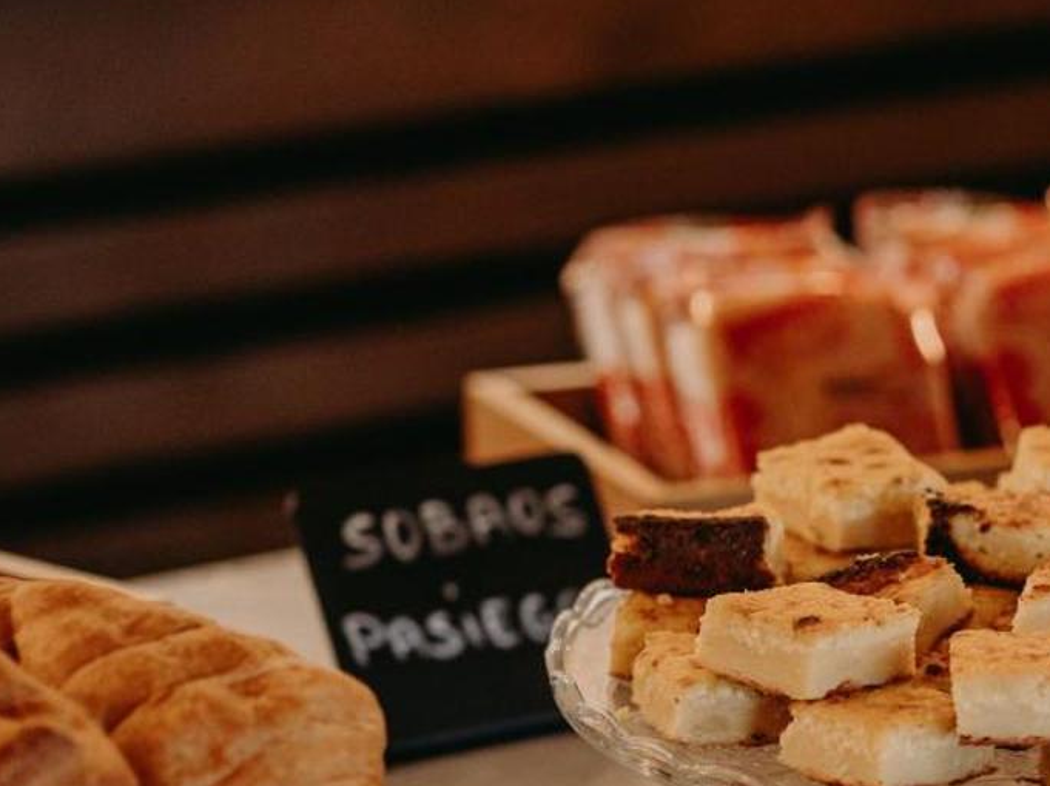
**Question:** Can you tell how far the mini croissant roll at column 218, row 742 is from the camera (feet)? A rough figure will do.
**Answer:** 5 feet

